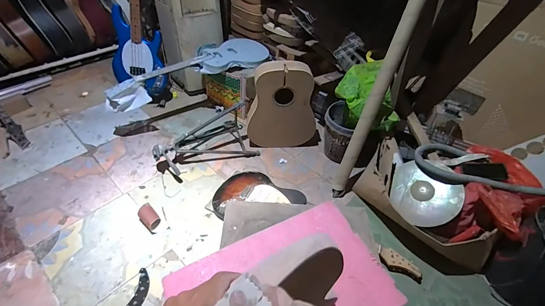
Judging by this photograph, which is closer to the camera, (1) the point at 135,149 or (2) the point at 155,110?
(1) the point at 135,149

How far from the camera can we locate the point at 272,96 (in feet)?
4.53

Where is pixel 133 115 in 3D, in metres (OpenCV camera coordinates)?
(-0.857, -0.233, 1.719)

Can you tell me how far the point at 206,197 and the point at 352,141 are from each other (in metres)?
0.76

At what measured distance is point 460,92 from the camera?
4.645ft

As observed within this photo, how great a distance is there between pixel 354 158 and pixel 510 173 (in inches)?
24.20

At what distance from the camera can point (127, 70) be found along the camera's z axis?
1.68 metres

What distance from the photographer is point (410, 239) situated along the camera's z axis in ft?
4.07

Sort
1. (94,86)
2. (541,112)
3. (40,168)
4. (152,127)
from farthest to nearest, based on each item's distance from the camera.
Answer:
(94,86) > (152,127) > (40,168) > (541,112)

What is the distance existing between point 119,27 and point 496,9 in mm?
1913

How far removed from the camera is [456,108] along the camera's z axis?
1.25 meters

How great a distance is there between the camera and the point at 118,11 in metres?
1.56

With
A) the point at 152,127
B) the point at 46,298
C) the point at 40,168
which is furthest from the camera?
the point at 152,127

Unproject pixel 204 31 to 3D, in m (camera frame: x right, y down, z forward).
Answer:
(-0.417, -0.742, 1.703)

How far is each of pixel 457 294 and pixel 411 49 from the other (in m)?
1.03

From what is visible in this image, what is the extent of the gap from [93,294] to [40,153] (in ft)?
2.91

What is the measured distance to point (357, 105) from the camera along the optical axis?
1.30 meters

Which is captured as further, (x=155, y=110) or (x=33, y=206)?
(x=155, y=110)

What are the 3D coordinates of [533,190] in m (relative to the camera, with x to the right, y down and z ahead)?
(1.005, 0.144, 1.071)

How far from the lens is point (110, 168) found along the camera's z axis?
4.745ft

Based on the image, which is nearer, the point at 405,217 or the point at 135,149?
the point at 405,217

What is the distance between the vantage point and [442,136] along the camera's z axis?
1.35m

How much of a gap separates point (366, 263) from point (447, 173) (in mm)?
630
